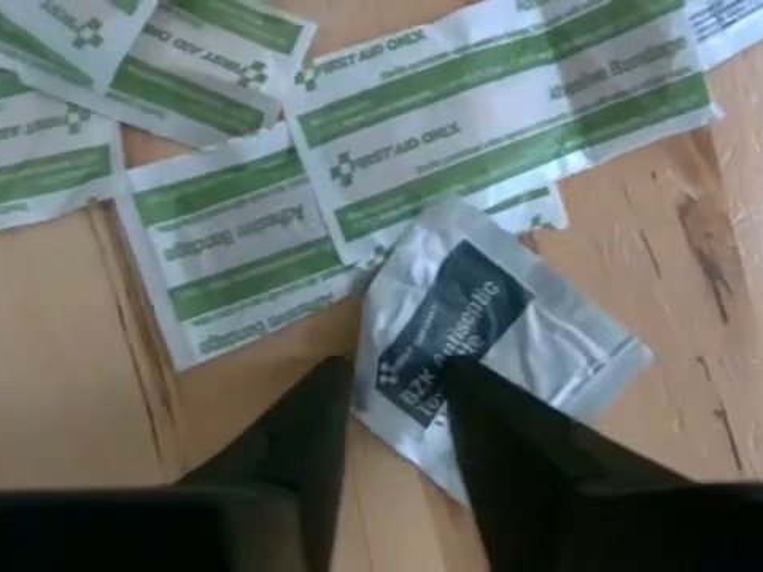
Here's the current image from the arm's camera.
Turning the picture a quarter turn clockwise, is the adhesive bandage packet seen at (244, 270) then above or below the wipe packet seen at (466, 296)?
Above
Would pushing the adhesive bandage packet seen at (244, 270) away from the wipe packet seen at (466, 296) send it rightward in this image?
No
